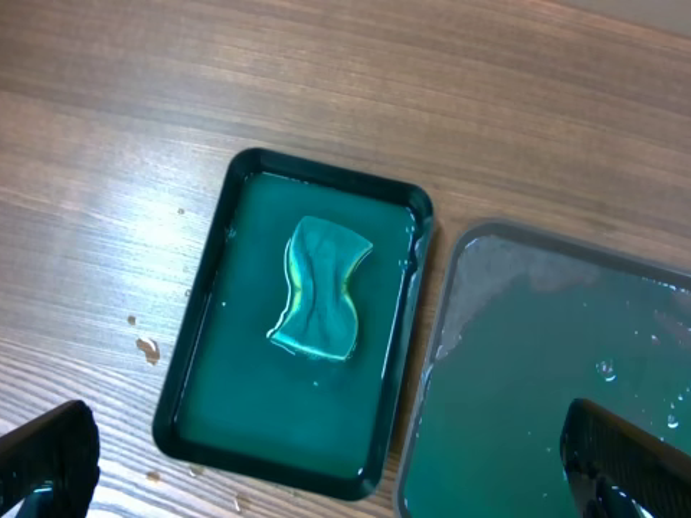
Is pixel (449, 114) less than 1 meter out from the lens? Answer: yes
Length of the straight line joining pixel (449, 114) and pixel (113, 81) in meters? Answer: The distance is about 0.344 meters.
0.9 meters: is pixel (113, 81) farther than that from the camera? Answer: no
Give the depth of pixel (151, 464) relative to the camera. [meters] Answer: Depth: 0.391 meters.
